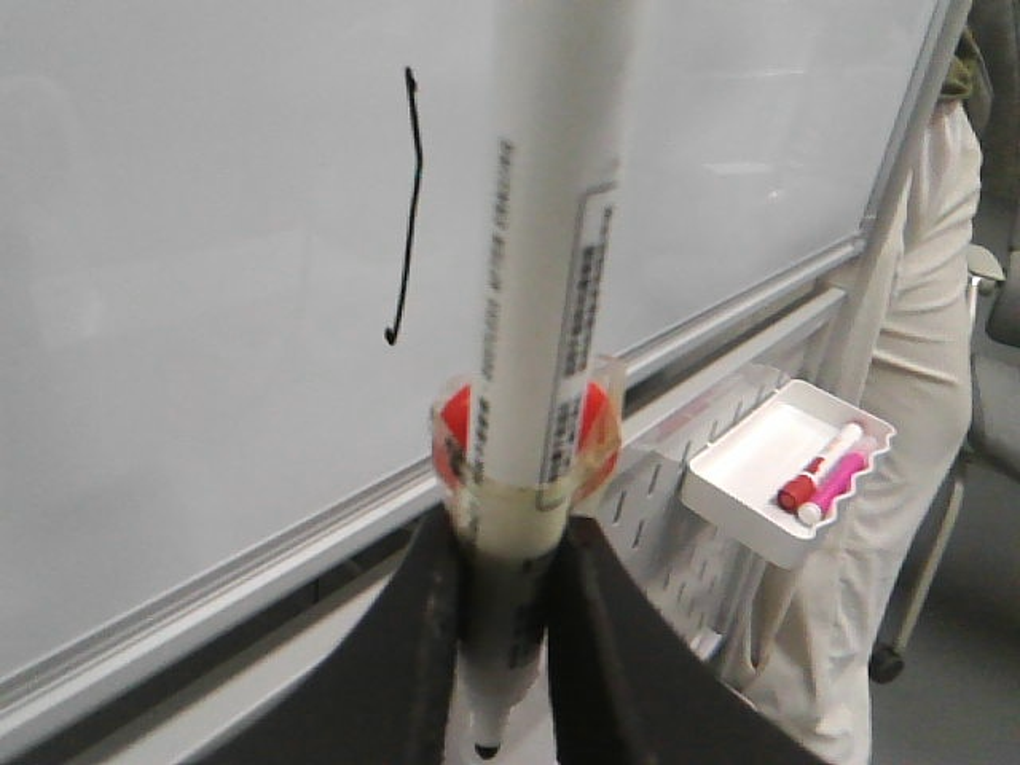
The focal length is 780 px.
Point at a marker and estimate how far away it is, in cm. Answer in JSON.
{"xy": [799, 490], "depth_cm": 51.7}
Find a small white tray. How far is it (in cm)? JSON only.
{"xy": [738, 474], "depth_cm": 52.4}
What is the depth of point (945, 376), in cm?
86.5
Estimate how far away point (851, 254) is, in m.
0.597
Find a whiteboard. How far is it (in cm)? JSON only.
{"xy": [207, 166], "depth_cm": 15.8}
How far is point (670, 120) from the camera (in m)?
0.303
